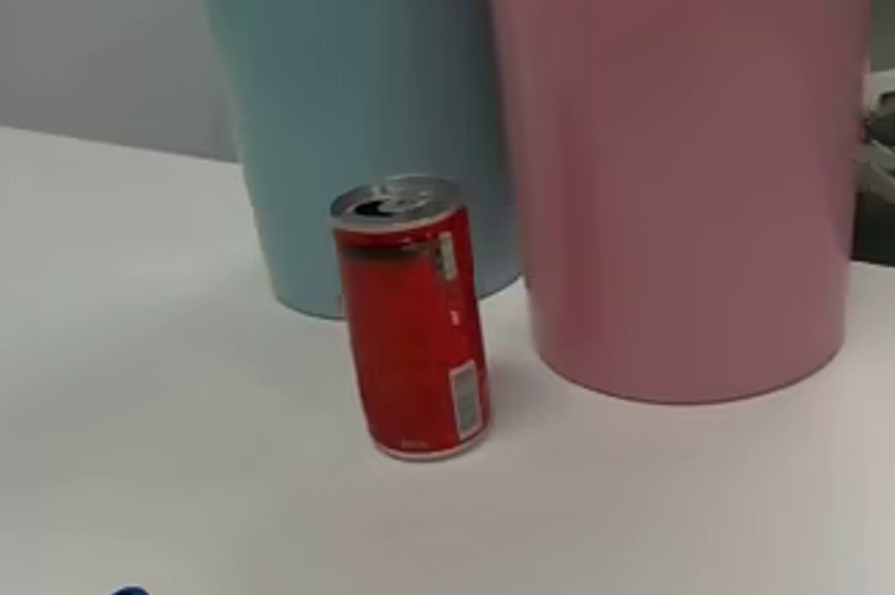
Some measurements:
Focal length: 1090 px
Input: From this photo, how wide is the can seen at 408,268? Report lengths in inches. No need to be exact. Just the number.
Output: 2
Input: Which is nearer in depth, the can seen at 408,268 or the light blue bin seen at 342,9?
Output: can
Input: Measure the light blue bin seen at 342,9 to the can seen at 408,268, straight line. Report lengths in inches. No need to be exact. Just the number.
Output: 6
